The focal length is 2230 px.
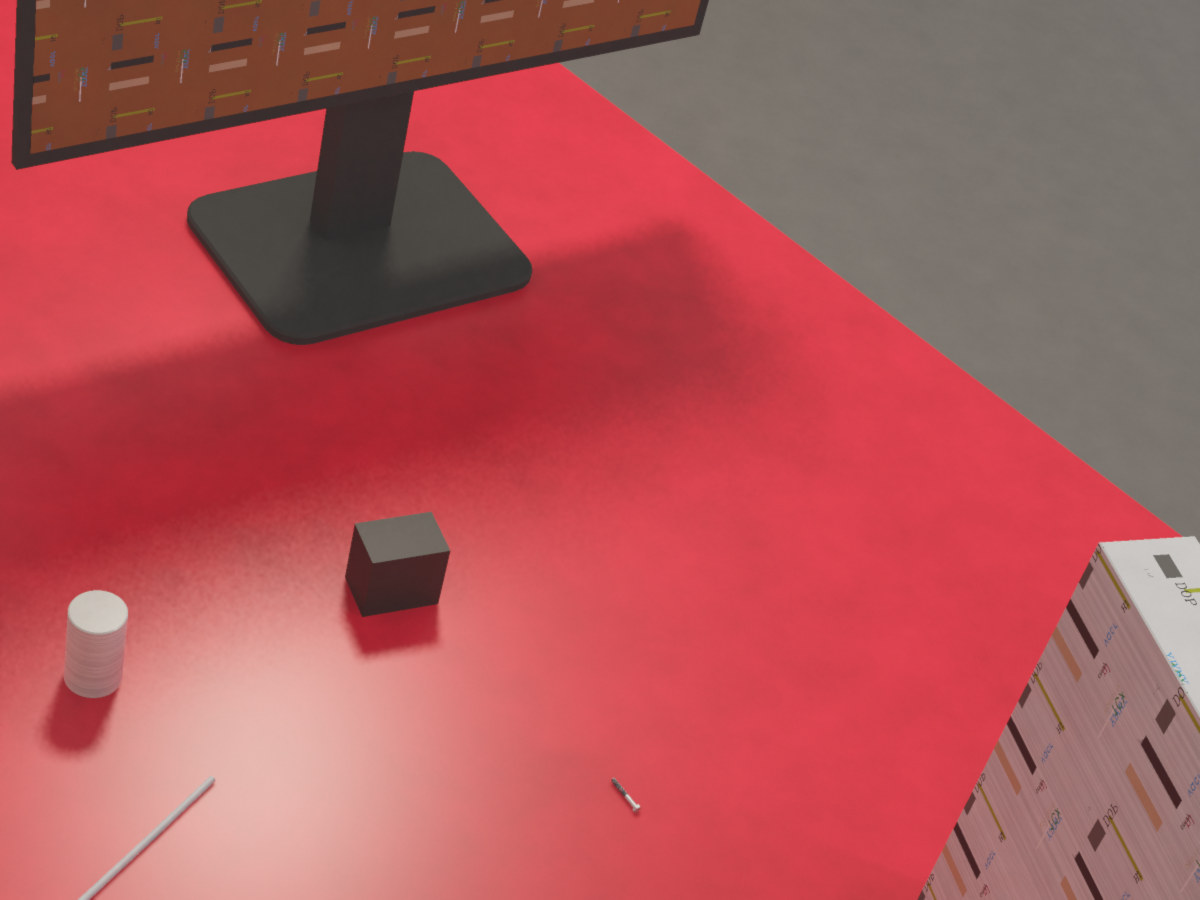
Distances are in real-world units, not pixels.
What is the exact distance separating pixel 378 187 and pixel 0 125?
0.971 ft

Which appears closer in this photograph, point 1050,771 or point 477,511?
point 1050,771

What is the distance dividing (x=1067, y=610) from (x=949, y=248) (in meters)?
2.176

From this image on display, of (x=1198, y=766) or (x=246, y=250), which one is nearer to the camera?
(x=1198, y=766)

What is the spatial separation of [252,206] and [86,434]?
268 millimetres

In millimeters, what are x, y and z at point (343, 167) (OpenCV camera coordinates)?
(-184, -202, 1598)

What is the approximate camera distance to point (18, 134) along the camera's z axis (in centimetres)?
140.1

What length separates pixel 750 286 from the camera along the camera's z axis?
5.644 feet

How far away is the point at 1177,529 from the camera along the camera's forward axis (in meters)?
2.897

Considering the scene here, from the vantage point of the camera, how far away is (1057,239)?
3.326 meters

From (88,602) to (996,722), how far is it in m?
0.578

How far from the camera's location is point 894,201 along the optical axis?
331.1 centimetres

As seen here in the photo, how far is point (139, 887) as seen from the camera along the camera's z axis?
1.216 meters

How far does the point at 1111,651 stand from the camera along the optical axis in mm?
1089

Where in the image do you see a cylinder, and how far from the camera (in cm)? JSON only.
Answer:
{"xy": [95, 643], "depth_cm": 127.0}

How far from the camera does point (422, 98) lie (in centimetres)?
181.3

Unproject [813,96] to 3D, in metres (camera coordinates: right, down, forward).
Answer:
(0.333, -0.551, 3.475)

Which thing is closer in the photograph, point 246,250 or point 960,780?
point 960,780
